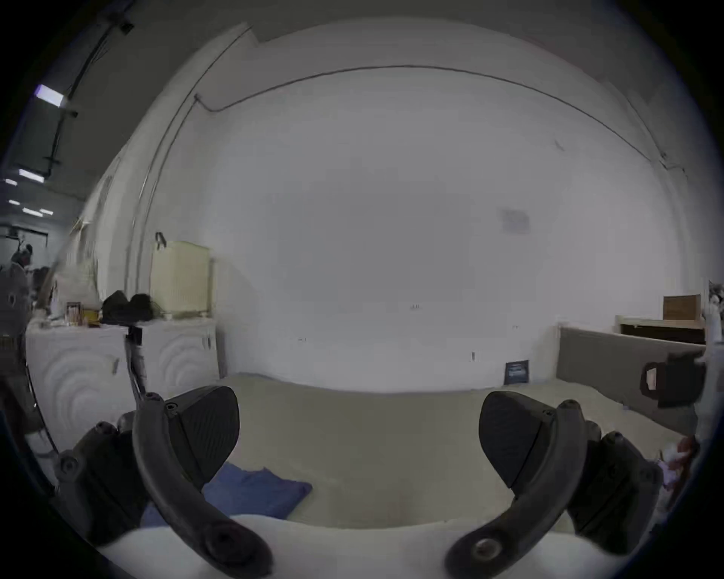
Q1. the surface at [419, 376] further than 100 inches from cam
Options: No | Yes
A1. No

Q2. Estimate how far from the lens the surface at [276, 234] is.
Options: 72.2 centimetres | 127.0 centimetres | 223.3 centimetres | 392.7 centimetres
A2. 127.0 centimetres

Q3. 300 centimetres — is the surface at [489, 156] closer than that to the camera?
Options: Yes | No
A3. Yes

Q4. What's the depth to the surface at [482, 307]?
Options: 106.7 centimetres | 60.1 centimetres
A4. 106.7 centimetres

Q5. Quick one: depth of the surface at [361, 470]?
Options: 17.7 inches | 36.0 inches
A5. 17.7 inches

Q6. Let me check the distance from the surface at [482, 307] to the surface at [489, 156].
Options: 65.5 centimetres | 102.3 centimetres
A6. 102.3 centimetres

